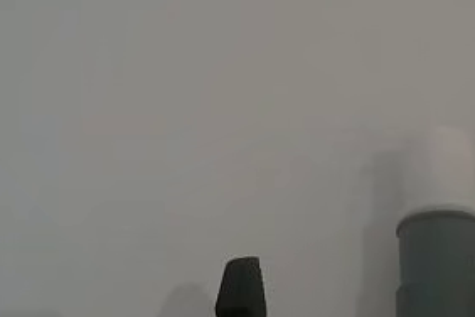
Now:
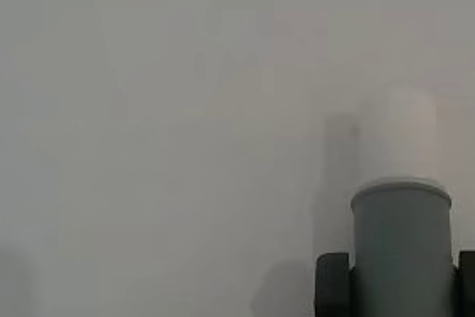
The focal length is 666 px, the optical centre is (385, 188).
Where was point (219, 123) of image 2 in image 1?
[272, 165]
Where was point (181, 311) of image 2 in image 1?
out of view
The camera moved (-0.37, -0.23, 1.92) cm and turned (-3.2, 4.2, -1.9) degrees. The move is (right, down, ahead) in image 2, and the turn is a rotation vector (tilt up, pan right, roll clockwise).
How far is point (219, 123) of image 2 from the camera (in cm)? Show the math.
Match in image 1: (272, 165)
Lens distortion: small
With the camera's turn undone = (272, 165) rotated by (3.2, -4.2, 1.9) degrees = (222, 122)
Parallax in x = 222 - 219 = 3 px, too small to triangulate
Depth by eye ≈ 20.1 cm
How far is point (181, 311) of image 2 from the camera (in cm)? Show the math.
Match in image 1: out of view, so can't triangulate
Depth by eye ≈ 18.2 cm
